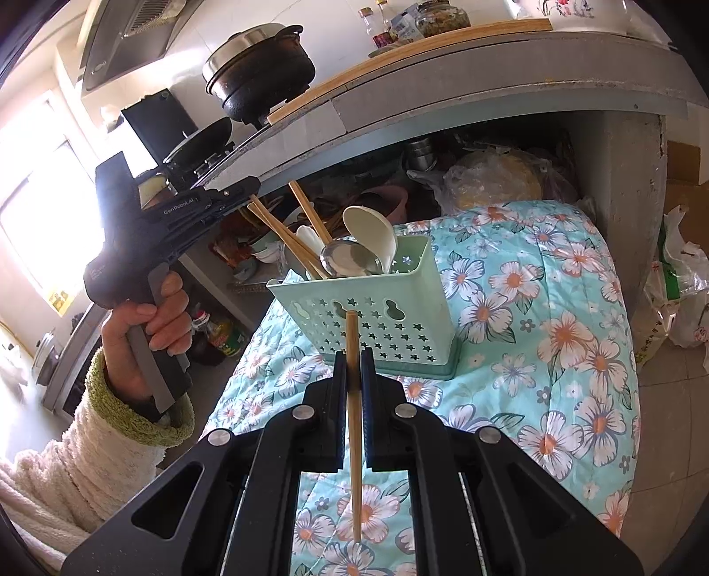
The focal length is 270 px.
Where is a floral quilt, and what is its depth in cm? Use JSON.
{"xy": [530, 281], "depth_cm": 28.4}
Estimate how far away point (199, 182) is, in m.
0.556
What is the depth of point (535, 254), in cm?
30.1
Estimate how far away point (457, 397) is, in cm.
24.4
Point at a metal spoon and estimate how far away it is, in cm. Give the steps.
Location: (345, 258)
Opposite edges: (320, 258), (377, 258)
Apparent size = 377 - 320 = 57 px
True size: about 5.8 cm
Depth = focal length * true size / apparent size = 270 * 5.8 / 57 = 27.5 cm
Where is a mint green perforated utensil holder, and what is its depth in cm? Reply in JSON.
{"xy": [407, 327], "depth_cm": 24.4}
